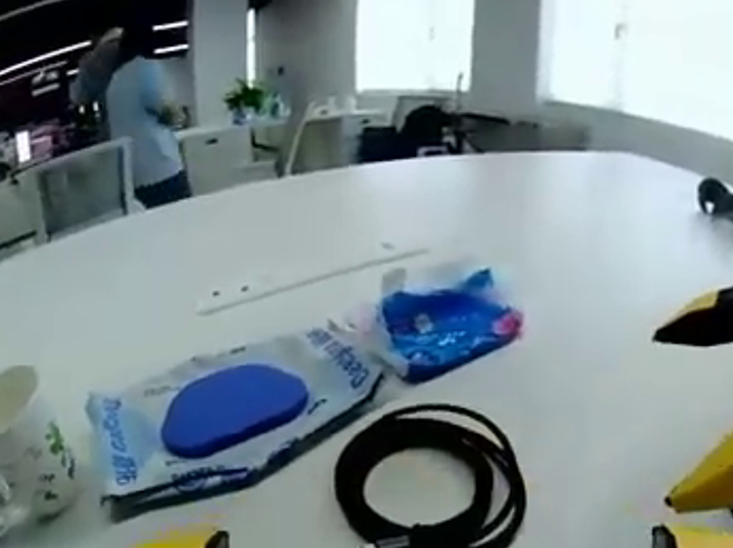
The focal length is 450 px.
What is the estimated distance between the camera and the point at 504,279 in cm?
49.6

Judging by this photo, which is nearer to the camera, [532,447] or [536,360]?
[532,447]

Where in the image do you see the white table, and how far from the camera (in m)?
[595,249], 0.590 m

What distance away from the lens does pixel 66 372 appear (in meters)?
0.369

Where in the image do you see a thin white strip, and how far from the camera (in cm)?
(309, 277), 52.2 cm

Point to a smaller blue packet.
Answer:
(447, 319)

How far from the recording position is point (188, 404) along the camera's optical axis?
0.299m

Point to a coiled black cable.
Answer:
[430, 483]

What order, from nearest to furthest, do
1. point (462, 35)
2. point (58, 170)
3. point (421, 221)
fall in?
point (421, 221) < point (58, 170) < point (462, 35)

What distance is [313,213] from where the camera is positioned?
0.767 m

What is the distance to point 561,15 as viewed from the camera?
7.874 feet

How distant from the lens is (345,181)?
988 mm

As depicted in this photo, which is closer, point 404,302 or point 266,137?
point 404,302

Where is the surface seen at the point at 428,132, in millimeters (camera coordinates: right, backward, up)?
(351, -2637, 866)

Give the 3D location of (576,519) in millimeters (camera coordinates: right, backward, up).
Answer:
(116, -205, -135)

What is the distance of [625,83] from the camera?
2.186 m

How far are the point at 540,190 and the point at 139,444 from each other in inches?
34.92

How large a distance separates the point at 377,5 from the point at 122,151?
3.320 meters

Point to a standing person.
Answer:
(145,109)

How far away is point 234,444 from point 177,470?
0.045 metres

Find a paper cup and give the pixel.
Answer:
[20, 444]

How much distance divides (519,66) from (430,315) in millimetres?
2911

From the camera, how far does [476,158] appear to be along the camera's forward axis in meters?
1.268
